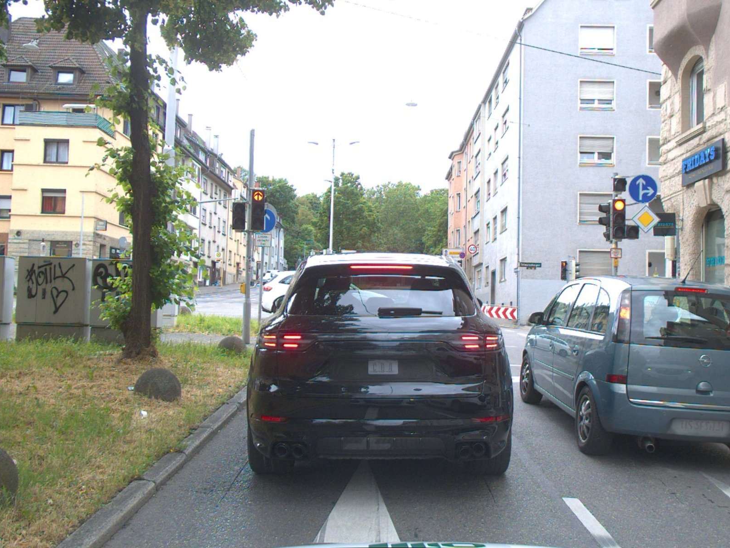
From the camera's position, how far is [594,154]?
119 feet

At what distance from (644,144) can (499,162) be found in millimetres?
9897

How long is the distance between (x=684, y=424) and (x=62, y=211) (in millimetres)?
47114

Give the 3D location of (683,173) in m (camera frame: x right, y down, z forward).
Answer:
(7.32, -2.19, 16.70)

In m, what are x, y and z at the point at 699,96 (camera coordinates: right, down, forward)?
(7.68, -3.88, 16.65)

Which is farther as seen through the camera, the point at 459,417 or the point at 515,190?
the point at 515,190

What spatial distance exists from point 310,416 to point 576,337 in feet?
9.73

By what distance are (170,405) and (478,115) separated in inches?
1886

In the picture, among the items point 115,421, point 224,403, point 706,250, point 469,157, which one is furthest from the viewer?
point 469,157

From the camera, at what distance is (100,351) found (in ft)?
33.8

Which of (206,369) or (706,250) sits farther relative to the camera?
(706,250)

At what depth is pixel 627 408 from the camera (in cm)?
612

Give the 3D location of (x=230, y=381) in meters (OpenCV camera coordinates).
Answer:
(-1.71, 1.30, 9.46)

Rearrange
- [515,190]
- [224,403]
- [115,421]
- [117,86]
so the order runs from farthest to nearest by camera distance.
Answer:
[515,190] → [117,86] → [224,403] → [115,421]

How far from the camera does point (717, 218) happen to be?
15903mm

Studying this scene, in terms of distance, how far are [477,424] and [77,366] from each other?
6303mm

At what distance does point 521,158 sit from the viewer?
3678 cm

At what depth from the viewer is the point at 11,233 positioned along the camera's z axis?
153 feet

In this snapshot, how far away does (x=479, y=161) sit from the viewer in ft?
173

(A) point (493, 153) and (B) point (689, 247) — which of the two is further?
(A) point (493, 153)

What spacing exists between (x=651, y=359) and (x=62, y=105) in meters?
51.1

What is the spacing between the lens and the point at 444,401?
491 cm

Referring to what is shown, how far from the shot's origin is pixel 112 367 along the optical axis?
9522 millimetres
